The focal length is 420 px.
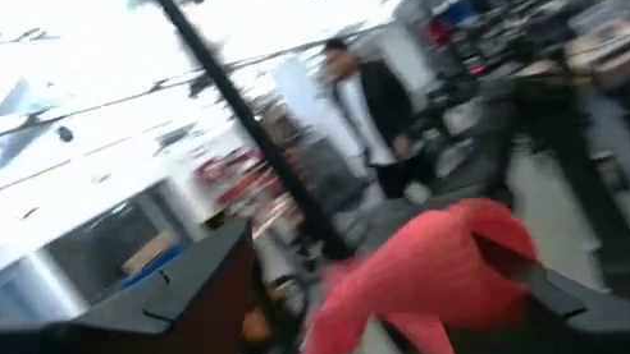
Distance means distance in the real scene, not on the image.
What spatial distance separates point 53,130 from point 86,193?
72.2cm

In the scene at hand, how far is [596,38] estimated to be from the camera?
6.373ft

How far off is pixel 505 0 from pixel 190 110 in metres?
3.453

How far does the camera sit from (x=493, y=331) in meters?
0.077

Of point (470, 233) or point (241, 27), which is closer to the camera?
point (470, 233)

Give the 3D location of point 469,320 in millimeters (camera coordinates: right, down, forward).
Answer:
(31, 29, 85)

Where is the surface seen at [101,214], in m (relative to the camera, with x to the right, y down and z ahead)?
(-2.213, 0.384, 4.213)

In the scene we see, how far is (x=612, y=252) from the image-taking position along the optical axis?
542 millimetres

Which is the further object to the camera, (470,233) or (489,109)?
(489,109)

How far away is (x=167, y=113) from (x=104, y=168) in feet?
2.996

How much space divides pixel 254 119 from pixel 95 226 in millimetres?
4162

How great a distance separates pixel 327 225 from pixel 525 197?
2.669 m

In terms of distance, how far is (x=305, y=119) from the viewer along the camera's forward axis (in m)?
4.558

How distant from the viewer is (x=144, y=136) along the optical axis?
14.910 ft

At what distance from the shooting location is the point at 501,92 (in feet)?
1.555

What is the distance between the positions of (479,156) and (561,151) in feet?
0.623

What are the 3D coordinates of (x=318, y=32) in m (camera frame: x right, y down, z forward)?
(0.035, -1.630, 4.569)

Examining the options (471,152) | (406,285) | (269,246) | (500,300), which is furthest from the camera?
(269,246)

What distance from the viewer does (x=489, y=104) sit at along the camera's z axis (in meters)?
0.472

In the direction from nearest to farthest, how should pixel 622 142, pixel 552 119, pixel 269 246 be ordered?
pixel 552 119, pixel 622 142, pixel 269 246

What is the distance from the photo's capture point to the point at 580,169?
0.528 metres

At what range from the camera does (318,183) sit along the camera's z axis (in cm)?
423.1
